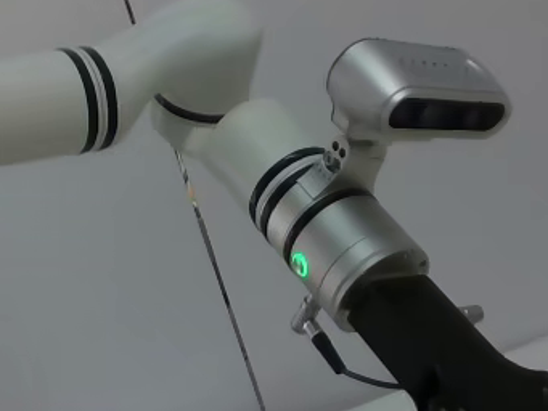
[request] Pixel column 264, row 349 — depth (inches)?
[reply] 35.1
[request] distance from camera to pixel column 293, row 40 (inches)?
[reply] 34.1
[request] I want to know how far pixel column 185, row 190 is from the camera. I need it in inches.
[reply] 33.9
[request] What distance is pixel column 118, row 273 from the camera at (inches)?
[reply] 33.8
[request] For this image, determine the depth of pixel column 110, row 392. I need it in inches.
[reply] 34.0
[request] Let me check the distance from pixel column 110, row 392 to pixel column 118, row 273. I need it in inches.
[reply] 4.3
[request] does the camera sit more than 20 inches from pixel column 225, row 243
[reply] yes
